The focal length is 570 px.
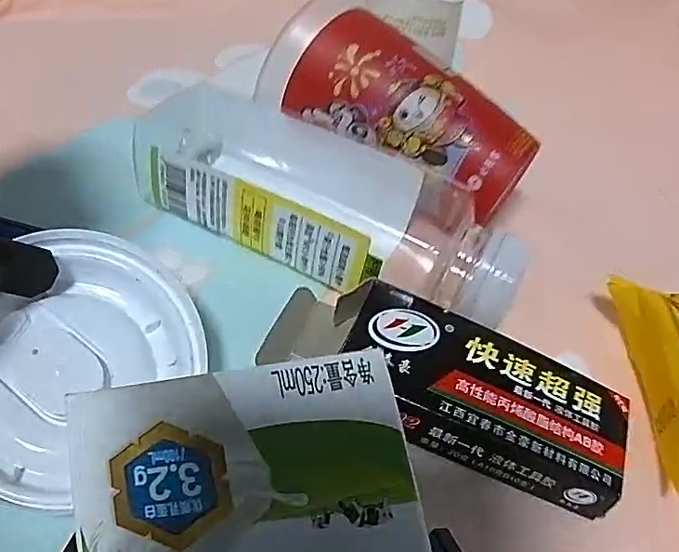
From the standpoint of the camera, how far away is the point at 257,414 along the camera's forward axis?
10.0 cm

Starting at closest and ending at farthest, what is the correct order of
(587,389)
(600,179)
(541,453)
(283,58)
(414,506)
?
(414,506) → (541,453) → (587,389) → (283,58) → (600,179)

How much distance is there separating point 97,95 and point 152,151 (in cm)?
14.4

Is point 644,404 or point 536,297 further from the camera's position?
point 536,297

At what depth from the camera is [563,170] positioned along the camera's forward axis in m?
0.337

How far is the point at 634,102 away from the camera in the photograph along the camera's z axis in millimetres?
378

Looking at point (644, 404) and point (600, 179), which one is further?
point (600, 179)

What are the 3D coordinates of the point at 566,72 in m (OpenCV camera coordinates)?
(0.176, -0.162, 0.401)

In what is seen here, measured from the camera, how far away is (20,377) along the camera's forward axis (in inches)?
6.61

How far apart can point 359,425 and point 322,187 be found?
131 mm

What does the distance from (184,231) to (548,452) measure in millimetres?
171

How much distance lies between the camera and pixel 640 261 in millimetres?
286

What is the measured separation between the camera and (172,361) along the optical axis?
18.1 centimetres

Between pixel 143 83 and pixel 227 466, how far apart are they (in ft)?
1.039

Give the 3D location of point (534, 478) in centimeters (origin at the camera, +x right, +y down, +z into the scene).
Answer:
(6.6, 6.3, 17.2)

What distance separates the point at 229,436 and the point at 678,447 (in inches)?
6.80

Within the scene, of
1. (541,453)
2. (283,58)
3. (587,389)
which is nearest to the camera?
(541,453)

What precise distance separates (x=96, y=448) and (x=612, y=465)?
0.160 m

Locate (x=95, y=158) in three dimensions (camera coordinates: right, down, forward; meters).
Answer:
(-0.125, -0.066, 0.278)

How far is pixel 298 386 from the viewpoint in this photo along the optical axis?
0.105m

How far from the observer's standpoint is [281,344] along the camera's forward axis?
0.671ft

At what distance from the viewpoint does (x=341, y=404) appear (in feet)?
0.342

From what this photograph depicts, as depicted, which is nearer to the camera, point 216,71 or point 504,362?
point 504,362
